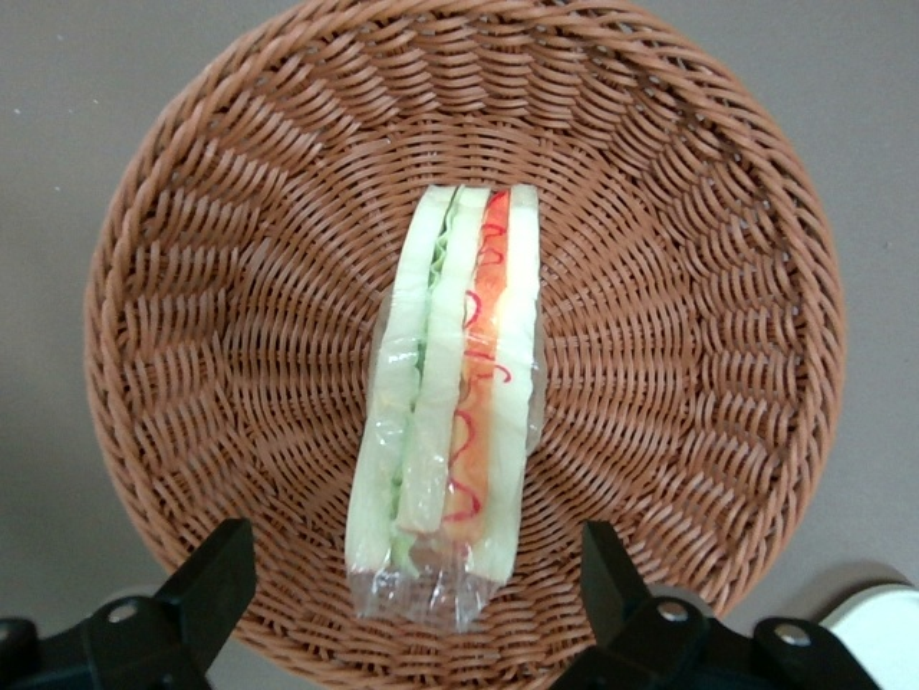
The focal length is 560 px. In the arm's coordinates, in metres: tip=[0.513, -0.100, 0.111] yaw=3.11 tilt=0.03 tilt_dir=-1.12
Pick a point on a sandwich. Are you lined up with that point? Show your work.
Sandwich: pixel (453, 390)
Spot straight below the gripper: (422, 531)
Error right in the picture: about 0.010 m
Error up in the picture: about 0.040 m
Picture right, in the arm's axes = (cos(yaw), sin(yaw)) = (cos(3.11), sin(3.11)) = (-1.000, 0.032)
Picture up, in the arm's axes = (-sin(yaw), cos(yaw)) = (-0.032, -1.000)
Move = error right * picture right + error up * picture up = 0.010 * (-1.000, 0.032) + 0.040 * (-0.032, -1.000) = (-0.011, -0.040) m
Target = tip + move = (0.513, -0.100) + (-0.011, -0.040) = (0.502, -0.140) m
Length of the move = sqrt((-0.011)^2 + (-0.040)^2) = 0.041 m
Lined up (within 0.02 m)? 0.041 >= 0.02, so no
